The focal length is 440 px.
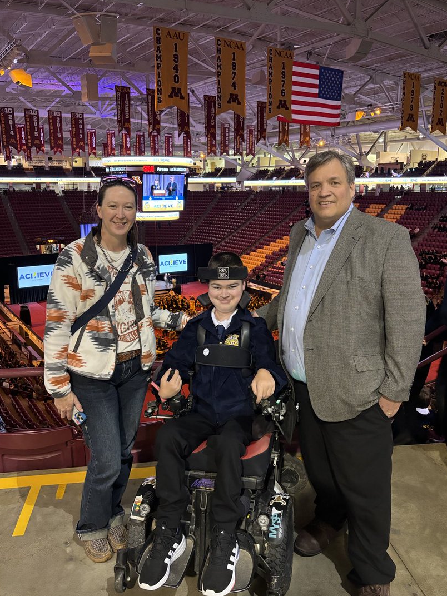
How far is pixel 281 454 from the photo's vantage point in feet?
7.78

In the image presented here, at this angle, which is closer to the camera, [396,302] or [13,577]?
[396,302]

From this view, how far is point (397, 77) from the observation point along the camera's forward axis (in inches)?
679

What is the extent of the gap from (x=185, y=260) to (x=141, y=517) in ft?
67.2

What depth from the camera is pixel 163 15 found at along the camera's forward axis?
38.7 ft

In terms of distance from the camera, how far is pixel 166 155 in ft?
71.5

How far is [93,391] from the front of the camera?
218 cm

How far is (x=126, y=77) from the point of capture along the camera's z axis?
732 inches

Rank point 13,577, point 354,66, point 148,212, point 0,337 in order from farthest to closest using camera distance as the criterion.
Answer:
point 148,212 → point 354,66 → point 0,337 → point 13,577

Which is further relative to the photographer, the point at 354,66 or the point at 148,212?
the point at 148,212

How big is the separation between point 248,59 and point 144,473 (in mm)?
16465

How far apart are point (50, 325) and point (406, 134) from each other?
116ft

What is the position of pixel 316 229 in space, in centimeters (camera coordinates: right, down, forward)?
(44, -32, 207)

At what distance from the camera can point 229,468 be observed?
1896mm

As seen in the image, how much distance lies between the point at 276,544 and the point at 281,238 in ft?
79.0

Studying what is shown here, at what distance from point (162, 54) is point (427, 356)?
271 inches

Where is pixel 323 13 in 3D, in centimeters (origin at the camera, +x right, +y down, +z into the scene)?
(267, -755, 1151)

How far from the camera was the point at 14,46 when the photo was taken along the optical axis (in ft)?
35.3

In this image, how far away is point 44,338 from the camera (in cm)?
204

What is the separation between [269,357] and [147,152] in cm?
4327

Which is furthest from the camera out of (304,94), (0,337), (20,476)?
(0,337)

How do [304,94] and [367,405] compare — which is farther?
[304,94]

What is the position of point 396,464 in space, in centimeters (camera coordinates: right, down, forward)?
(121, 116, 312)
